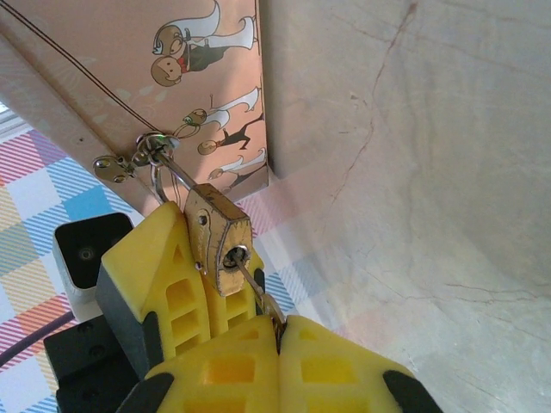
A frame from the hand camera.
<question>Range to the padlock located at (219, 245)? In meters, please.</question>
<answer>I'd say 0.102 meters.</answer>
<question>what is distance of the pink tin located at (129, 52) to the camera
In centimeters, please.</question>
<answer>Close to 11.1 centimeters.</answer>
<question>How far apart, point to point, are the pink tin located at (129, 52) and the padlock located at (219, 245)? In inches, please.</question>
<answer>About 2.8 inches apart.</answer>
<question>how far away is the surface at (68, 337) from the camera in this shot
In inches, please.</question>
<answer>6.0 inches, roughly.</answer>
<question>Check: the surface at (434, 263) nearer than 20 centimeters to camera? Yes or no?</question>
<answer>yes</answer>
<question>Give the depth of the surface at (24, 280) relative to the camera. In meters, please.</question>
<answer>0.699 meters or so.</answer>
